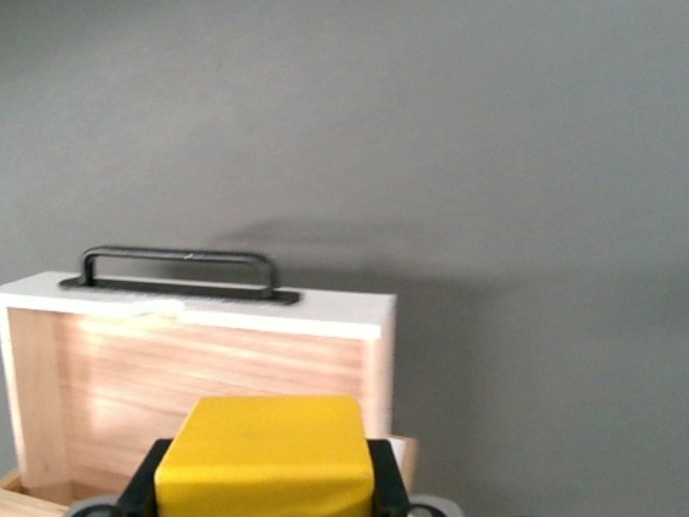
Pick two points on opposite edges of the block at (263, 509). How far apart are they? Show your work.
True size ≈ 4.6 cm
Endpoints: (160, 509), (370, 509)
Apparent size = 370 − 160 = 210 px
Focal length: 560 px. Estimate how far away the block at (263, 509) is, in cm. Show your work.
Depth = focal length × true size / apparent size = 560 × 4.6 / 210 = 12.3 cm
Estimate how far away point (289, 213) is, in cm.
52.4
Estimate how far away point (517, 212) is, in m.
0.469
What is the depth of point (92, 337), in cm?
49.2
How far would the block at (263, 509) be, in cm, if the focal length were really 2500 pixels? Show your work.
Depth = focal length × true size / apparent size = 2500 × 4.6 / 210 = 54.8 cm
